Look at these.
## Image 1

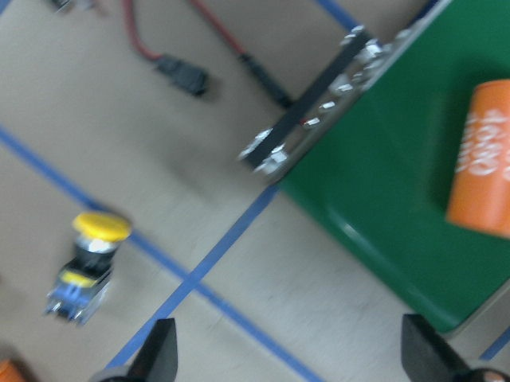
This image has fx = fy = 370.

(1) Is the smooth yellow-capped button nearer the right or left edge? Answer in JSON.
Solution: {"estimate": "left"}
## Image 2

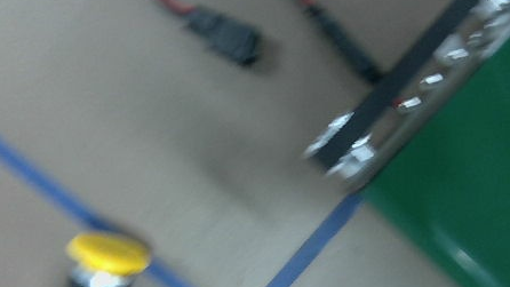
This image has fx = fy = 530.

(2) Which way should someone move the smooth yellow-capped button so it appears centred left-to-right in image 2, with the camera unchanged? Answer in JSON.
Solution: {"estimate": "right"}
